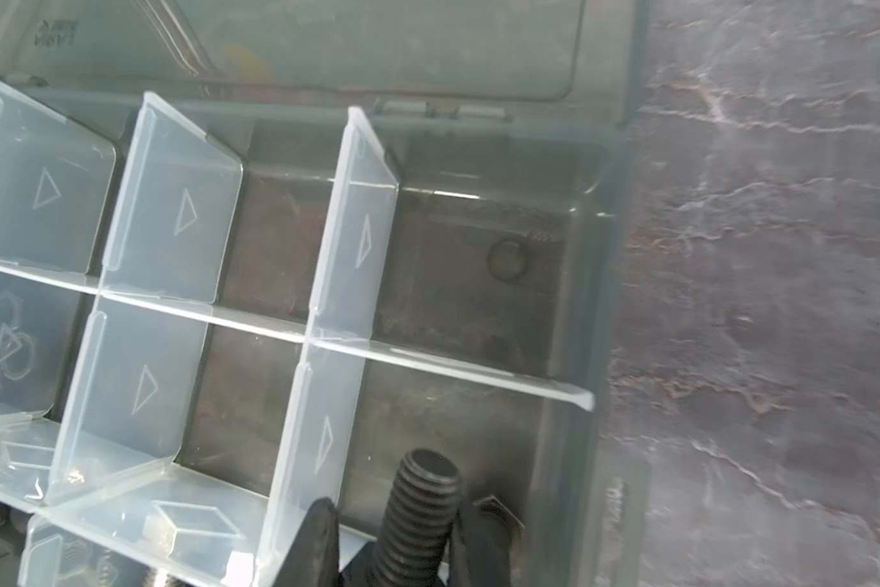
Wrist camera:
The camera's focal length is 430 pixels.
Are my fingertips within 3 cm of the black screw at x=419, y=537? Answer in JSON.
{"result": true}
